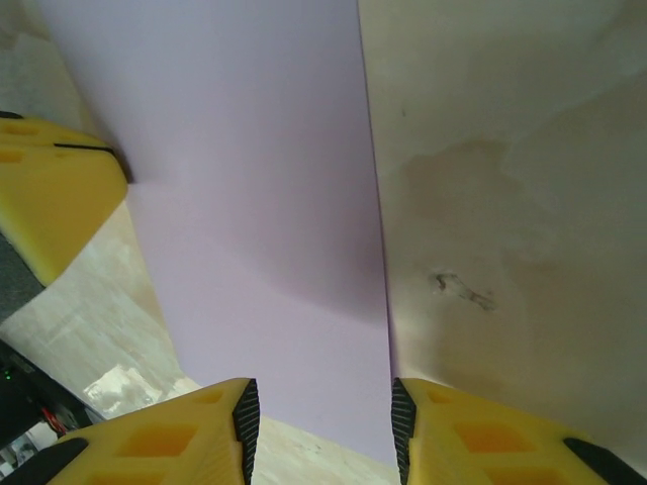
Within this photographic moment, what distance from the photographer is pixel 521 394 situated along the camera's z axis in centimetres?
8.6

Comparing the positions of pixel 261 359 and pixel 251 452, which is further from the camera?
pixel 261 359

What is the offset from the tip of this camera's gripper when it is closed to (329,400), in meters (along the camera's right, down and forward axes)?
(0.001, 0.014, 0.035)

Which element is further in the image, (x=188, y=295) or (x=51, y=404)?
(x=51, y=404)

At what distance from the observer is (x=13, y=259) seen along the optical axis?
0.104 m

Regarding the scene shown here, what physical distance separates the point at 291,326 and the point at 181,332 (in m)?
0.068

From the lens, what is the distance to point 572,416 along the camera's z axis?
8.2 cm

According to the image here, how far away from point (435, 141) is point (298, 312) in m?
0.065

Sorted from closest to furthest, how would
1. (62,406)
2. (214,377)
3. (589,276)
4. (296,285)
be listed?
(589,276) < (296,285) < (214,377) < (62,406)

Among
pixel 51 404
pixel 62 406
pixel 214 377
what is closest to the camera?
pixel 214 377

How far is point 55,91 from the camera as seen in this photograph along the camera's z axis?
13.3 centimetres

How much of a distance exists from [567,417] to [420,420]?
36mm

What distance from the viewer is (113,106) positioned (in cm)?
11.9

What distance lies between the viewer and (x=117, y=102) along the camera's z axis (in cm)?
11.7

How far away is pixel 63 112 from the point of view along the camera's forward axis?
13.6 centimetres

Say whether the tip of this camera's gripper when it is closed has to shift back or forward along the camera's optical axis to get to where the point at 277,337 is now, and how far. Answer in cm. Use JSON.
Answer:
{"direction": "forward", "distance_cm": 3.4}

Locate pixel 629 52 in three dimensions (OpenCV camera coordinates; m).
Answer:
(0.040, -0.026, 0.052)

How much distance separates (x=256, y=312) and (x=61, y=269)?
57 millimetres

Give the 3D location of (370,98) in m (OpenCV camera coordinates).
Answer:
(0.009, -0.028, 0.074)

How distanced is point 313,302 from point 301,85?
0.185 feet

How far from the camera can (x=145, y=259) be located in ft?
0.501

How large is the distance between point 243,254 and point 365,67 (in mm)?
65

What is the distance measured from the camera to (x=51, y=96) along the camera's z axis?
136 millimetres

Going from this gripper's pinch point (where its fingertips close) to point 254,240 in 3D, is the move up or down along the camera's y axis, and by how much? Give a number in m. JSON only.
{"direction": "up", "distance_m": 0.037}

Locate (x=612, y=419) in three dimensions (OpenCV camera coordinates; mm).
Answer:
(56, 34, 77)

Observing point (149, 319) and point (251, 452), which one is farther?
point (149, 319)

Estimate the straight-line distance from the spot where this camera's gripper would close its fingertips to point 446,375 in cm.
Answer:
2.9
